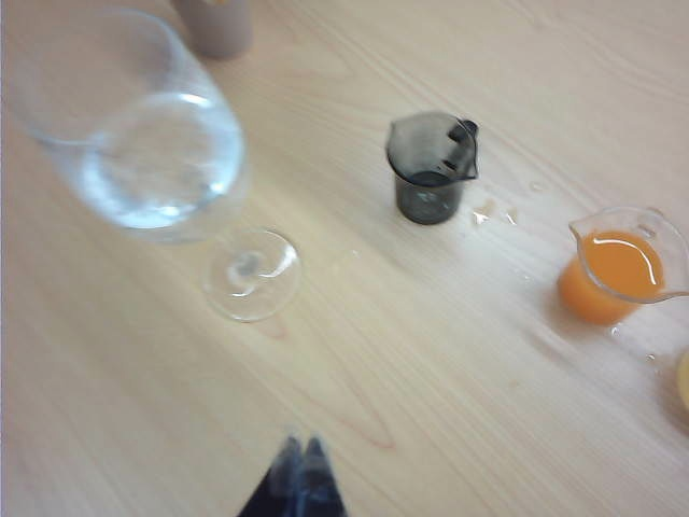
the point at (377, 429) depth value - 31 cm
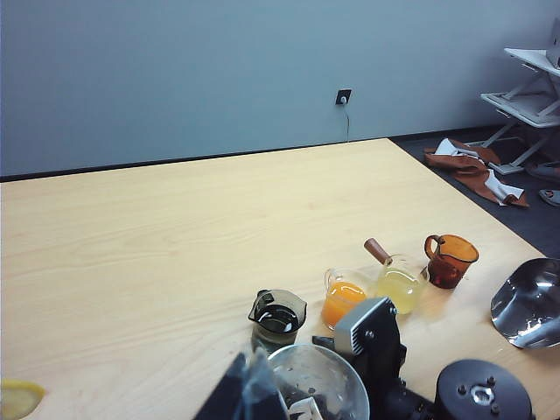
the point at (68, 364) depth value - 41 cm
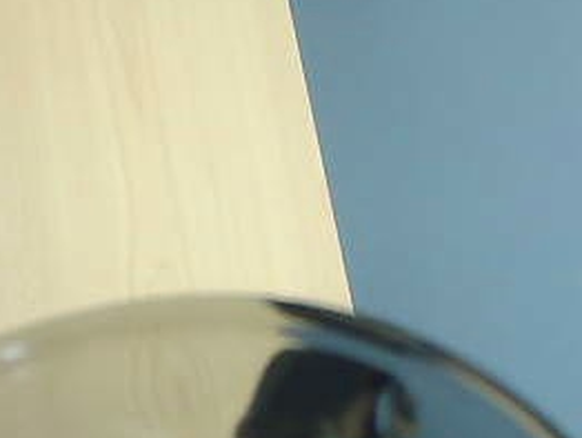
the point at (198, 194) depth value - 55 cm
